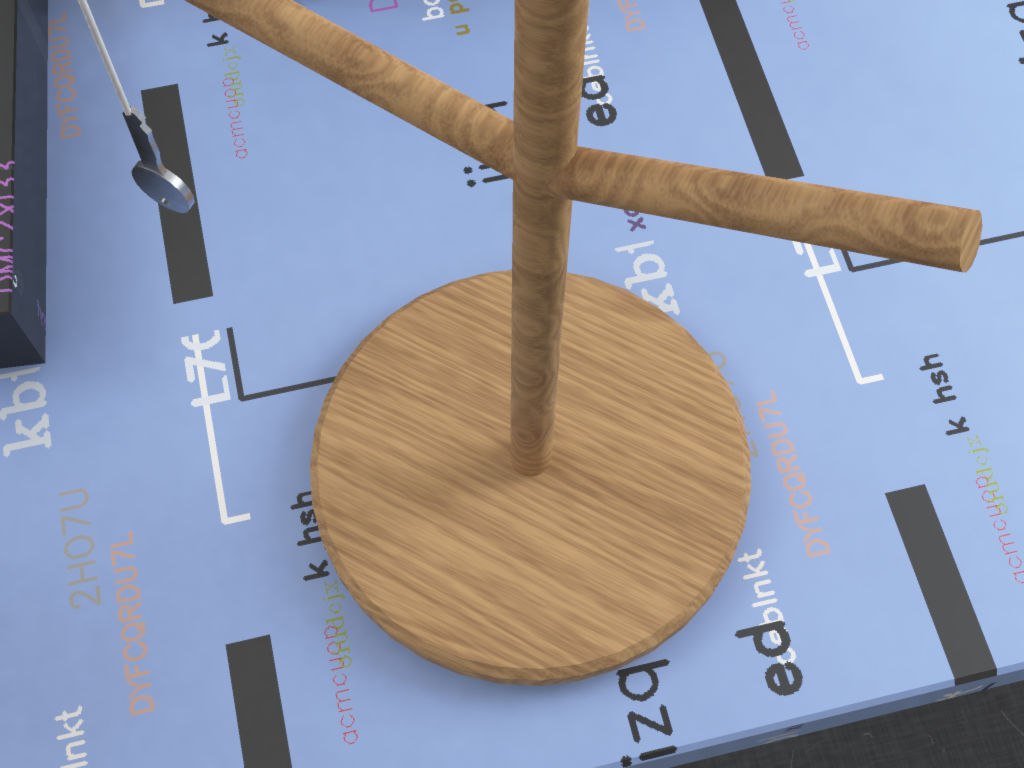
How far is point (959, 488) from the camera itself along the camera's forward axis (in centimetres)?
48.4

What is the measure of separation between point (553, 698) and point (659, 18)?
11.28 inches

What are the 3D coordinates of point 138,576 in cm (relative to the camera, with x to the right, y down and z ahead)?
(-12.8, 6.6, 46.9)

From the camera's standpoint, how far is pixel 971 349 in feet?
1.664

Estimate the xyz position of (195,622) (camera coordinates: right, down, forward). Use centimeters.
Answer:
(-10.7, 8.0, 46.2)

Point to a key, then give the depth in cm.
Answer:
[154,170], 42.5 cm

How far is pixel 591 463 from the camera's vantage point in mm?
472

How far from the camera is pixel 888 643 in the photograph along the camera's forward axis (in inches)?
18.12

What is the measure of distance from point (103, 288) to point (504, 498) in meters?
0.176

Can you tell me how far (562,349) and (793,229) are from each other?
220 millimetres

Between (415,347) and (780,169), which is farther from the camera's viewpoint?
(780,169)

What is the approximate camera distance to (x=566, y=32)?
10.25 inches

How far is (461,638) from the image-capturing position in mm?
446

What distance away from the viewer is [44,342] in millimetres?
504

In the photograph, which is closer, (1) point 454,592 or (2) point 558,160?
(2) point 558,160

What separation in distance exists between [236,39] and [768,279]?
23.9 centimetres

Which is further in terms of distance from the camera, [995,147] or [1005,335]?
[995,147]

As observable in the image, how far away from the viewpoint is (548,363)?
39.2cm
